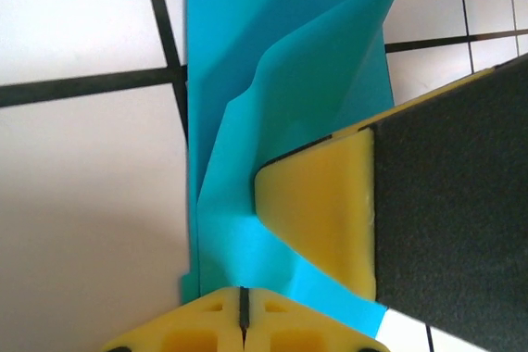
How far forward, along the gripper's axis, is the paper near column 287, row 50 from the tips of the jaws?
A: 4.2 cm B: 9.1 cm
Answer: A
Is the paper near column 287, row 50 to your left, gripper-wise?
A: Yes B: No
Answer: B
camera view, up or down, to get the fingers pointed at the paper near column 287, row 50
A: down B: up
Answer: B
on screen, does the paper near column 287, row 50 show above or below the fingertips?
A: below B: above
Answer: B
